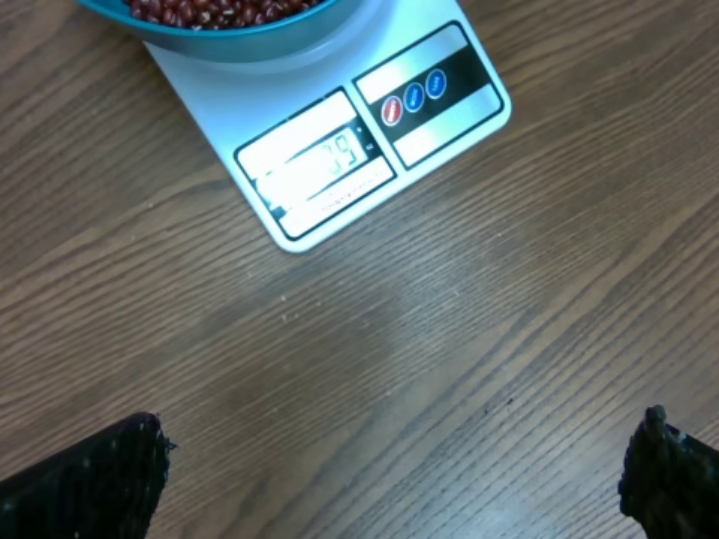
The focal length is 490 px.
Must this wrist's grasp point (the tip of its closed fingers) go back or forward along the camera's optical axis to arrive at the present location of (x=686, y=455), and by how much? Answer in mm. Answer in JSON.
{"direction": "back", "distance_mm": 22}

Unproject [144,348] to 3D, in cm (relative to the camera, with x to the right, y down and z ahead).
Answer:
(-11.6, 4.3, 27.5)

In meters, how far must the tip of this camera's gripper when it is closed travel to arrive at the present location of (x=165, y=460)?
0.048

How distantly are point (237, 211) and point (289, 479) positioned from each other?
15.2cm

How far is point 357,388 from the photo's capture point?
277 millimetres

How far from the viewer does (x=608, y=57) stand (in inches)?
11.18

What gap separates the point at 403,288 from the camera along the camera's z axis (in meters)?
0.279

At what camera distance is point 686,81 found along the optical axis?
0.935ft

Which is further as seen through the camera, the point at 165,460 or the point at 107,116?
the point at 107,116

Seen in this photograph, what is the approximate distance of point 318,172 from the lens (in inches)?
10.28

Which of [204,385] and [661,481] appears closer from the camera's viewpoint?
[661,481]

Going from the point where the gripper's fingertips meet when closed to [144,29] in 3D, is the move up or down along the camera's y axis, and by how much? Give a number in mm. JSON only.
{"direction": "up", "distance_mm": 121}

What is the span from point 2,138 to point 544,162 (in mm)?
300

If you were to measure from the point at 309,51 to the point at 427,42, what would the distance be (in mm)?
64

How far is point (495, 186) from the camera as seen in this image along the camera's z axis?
0.922 ft

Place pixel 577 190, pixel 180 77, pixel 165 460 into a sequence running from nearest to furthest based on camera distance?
pixel 165 460, pixel 180 77, pixel 577 190

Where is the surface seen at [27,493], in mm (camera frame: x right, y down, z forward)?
(-43, 29, 67)

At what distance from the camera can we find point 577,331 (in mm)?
280

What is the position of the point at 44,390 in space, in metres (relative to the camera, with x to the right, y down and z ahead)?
(-0.167, 0.064, 0.273)

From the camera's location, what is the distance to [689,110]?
0.934ft

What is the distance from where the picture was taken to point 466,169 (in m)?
0.281

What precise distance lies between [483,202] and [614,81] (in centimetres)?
11.4

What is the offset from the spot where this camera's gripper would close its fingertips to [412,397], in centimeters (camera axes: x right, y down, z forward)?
(2.3, 4.0, 18.3)

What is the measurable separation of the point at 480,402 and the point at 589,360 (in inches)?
2.81

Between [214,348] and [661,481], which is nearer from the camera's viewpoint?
[661,481]

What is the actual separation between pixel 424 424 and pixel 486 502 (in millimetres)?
59

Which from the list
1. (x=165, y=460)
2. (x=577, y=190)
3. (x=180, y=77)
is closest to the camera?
(x=165, y=460)
